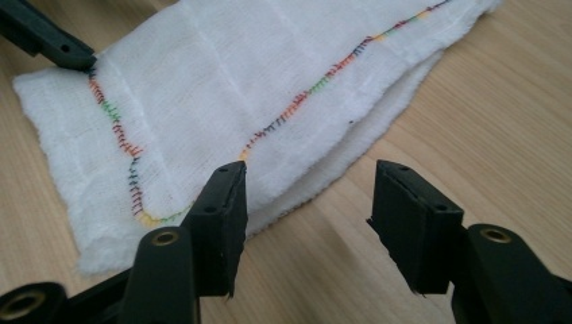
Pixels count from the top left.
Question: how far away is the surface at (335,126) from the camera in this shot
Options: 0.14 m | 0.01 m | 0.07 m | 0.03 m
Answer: 0.14 m

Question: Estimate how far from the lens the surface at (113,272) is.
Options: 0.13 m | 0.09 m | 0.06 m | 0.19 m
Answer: 0.09 m

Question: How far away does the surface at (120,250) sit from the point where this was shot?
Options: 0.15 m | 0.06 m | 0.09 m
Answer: 0.09 m

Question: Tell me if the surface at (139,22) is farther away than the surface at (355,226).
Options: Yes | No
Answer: Yes

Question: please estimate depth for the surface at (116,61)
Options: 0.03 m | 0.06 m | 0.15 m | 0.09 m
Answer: 0.15 m

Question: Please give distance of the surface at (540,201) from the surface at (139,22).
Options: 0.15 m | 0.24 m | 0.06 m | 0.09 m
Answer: 0.24 m

